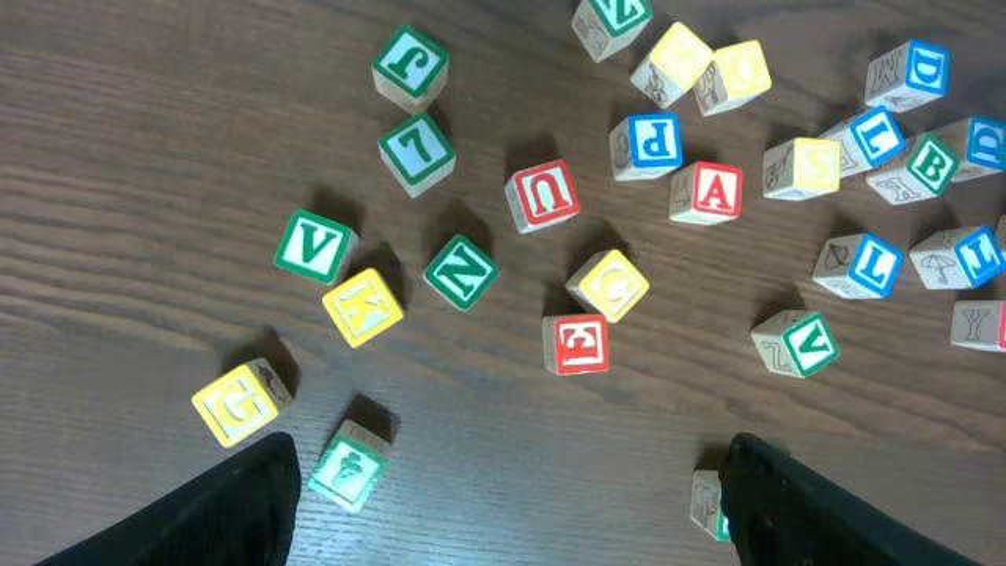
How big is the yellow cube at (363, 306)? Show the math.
True size ~ 3.1 cm
Edge pixels: (336, 325), (388, 290)
Apparent size = sqrt((388 - 336)**2 + (325 - 290)**2) = 63 px
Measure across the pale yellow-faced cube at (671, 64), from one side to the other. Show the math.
True size ~ 3.1 cm
Edge pixels: (652, 48), (694, 84)
Apparent size = sqrt((694 - 652)**2 + (84 - 48)**2) = 55 px
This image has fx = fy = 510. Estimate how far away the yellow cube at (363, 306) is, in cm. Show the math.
Distance = focal length * true size / apparent size = 510 * 3.1 / 63 = 25.1 cm
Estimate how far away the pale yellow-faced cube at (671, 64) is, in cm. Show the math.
Distance = focal length * true size / apparent size = 510 * 3.1 / 55 = 28.7 cm
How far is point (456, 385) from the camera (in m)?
0.291
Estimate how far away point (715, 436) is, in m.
0.315
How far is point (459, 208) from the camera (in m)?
0.295
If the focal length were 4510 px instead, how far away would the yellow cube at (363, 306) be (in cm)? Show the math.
Distance = focal length * true size / apparent size = 4510 * 3.1 / 63 = 221.9 cm
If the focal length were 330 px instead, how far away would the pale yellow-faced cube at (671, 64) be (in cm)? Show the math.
Distance = focal length * true size / apparent size = 330 * 3.1 / 55 = 18.6 cm
